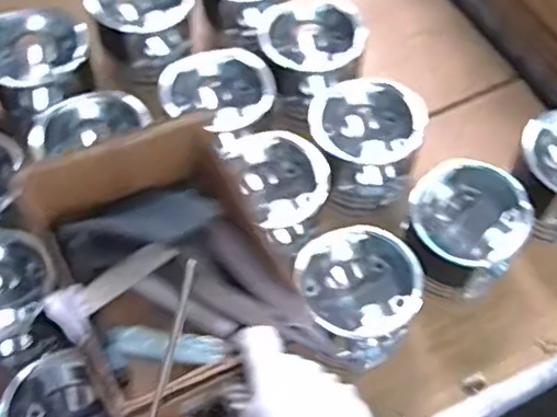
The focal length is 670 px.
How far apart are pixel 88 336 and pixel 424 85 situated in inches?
21.39

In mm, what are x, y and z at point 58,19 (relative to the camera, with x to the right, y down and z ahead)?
(-240, -205, 770)

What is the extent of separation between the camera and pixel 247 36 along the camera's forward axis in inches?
33.70

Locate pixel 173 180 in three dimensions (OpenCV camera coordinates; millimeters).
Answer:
(-86, -21, 567)

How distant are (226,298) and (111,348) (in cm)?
9.4

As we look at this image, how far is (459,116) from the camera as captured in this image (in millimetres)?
803

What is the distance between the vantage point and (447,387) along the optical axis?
634mm

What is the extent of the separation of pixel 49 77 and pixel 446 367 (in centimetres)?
51.2

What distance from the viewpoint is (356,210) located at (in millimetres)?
748

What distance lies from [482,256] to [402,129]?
0.187m

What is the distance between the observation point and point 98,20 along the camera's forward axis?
0.789 meters

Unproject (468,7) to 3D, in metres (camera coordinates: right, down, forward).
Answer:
(0.265, -0.274, 0.940)

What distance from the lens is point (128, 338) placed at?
1.666ft

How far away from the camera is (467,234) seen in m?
0.678

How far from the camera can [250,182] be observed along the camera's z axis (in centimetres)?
72.3

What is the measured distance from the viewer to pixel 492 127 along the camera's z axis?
2.620 ft

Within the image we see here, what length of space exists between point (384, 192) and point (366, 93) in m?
0.109
